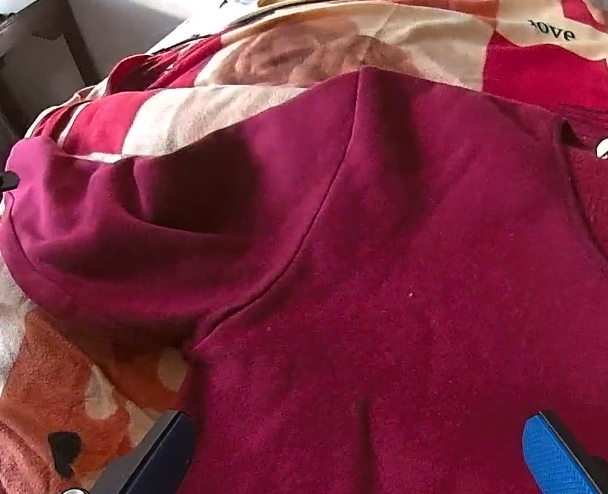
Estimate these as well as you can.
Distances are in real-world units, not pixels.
Between point (544, 198) and point (524, 290), how far is it? Roughly is fine.
46 millimeters

How far from the camera would you say point (544, 198) is? Roughly is fine.
155 millimeters

Give me the direct distance from point (509, 473) to point (261, 301). Roughly is fine.
128 millimeters

What distance separates point (524, 290) from the camera? Roughly is fine.
145 millimeters

